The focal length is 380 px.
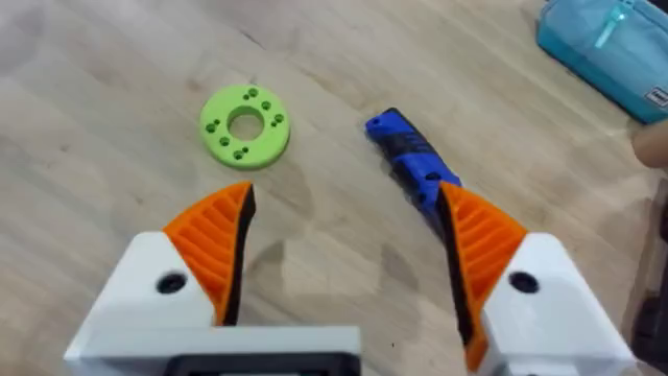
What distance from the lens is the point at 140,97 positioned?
27.6cm

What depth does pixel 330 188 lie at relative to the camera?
0.920 feet

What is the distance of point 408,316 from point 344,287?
49 mm

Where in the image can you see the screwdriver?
[409, 157]

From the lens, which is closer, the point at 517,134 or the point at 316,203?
the point at 316,203

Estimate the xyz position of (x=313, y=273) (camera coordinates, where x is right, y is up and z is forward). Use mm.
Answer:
(-17, -62, 262)

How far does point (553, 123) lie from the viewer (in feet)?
1.088

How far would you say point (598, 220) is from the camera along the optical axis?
1.020 ft

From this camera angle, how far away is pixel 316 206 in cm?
27.5

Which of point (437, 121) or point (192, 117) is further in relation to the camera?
point (437, 121)

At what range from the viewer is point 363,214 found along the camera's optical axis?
27.9 cm

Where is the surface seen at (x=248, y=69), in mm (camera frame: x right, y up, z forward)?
(-70, 88, 296)

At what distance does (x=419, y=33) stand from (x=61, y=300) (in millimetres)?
331

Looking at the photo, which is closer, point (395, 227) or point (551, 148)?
point (395, 227)

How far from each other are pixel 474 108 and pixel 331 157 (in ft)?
0.435

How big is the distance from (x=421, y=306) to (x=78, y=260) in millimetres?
228

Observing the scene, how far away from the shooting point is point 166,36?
0.292 metres

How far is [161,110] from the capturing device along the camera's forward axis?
27.6 centimetres
